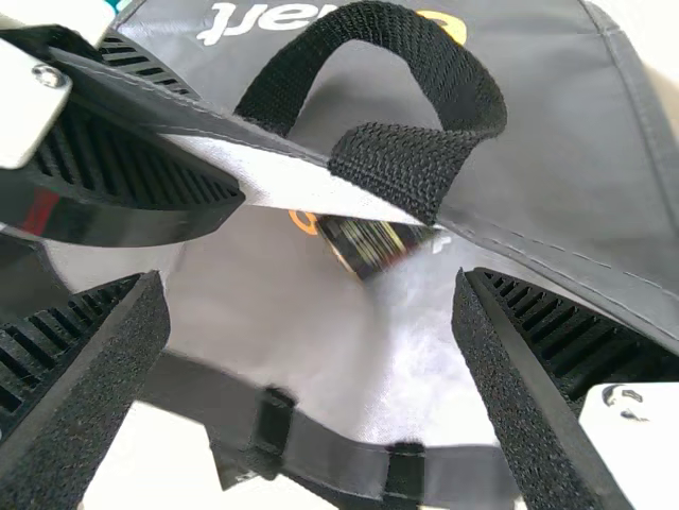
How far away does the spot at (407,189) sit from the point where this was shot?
roughly 5 inches
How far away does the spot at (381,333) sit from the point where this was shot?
roughly 13 inches
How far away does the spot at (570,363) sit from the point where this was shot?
roughly 3 inches
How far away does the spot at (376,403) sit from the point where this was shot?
roughly 12 inches
